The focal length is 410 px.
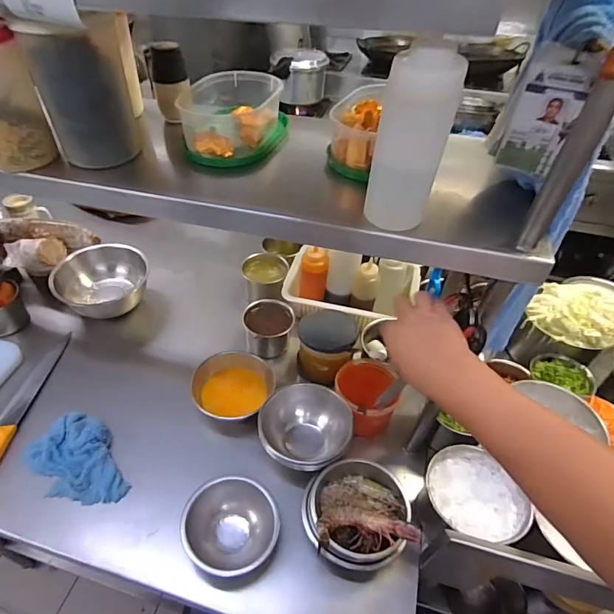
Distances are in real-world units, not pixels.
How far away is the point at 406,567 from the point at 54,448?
2.158 feet

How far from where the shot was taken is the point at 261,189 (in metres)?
0.654

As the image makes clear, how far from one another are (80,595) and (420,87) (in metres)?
1.580

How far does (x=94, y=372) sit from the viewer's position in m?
0.889

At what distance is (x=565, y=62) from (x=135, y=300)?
0.909m

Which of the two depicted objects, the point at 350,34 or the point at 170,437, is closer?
the point at 170,437

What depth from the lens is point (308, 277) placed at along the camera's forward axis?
3.302 feet

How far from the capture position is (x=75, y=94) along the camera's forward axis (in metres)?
0.530

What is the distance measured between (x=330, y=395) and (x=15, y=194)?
1033mm

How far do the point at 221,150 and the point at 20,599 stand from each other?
4.900 feet

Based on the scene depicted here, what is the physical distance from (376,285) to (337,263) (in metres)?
0.104

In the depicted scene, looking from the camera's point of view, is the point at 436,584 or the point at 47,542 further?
the point at 436,584

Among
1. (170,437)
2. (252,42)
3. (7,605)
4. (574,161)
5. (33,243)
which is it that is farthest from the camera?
(252,42)

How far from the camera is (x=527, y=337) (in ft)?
3.078

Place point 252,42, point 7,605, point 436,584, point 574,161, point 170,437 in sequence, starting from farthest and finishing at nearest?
point 252,42 → point 7,605 → point 436,584 → point 170,437 → point 574,161

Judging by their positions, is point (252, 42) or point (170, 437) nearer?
point (170, 437)

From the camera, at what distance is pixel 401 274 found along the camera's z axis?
95.6 cm

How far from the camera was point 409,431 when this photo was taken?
829 mm

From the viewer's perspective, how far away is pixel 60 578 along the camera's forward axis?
119.0 cm

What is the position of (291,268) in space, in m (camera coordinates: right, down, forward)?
(-0.045, -0.092, 1.049)

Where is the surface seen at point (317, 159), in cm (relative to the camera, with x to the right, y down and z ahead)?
(1.2, -22.2, 66.2)

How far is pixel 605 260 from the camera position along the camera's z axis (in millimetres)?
2273

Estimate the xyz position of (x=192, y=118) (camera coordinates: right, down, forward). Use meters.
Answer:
(-0.162, -0.257, 0.587)
